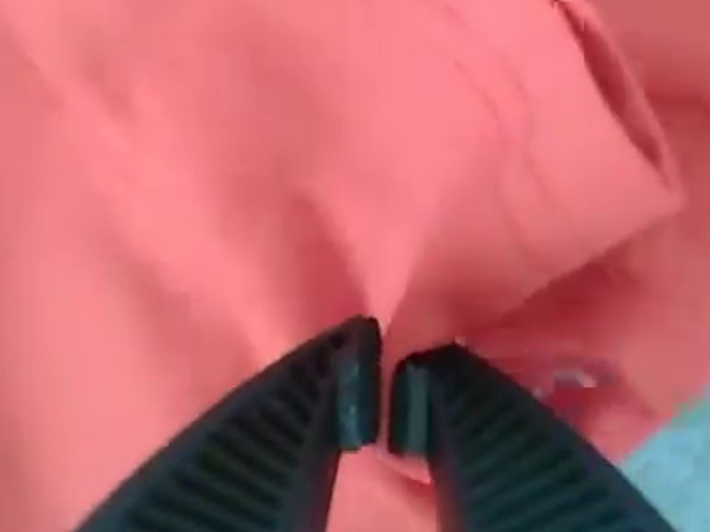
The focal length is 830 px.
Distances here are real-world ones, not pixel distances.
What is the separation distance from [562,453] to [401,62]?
77 millimetres

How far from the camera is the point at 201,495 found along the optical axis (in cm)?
9.5

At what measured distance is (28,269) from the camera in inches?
7.16

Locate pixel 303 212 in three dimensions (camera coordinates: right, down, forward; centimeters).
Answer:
(-1.0, -1.0, 16.3)

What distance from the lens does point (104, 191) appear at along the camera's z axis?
0.565 ft

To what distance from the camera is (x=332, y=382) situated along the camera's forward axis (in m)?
0.118

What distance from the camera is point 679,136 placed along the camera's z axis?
0.141m

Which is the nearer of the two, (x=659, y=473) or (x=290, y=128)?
(x=290, y=128)

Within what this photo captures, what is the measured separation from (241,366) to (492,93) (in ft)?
0.254

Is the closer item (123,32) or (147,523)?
(147,523)

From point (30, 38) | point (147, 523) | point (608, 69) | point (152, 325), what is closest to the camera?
point (147, 523)

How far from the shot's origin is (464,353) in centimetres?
12.7

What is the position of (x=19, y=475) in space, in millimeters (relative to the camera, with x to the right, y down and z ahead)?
(-74, 47, 202)

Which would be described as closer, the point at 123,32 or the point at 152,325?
the point at 123,32

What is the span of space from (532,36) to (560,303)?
49 mm

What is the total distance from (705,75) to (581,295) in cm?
4.5

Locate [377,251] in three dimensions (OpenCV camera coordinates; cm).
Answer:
(0.4, -0.3, 16.0)

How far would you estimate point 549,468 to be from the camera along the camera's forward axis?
0.099 m

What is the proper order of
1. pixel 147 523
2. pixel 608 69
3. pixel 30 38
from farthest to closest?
pixel 30 38 > pixel 608 69 > pixel 147 523

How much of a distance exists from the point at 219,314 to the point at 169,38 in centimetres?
5.6

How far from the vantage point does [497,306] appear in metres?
0.152

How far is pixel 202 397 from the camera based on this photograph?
0.184 metres
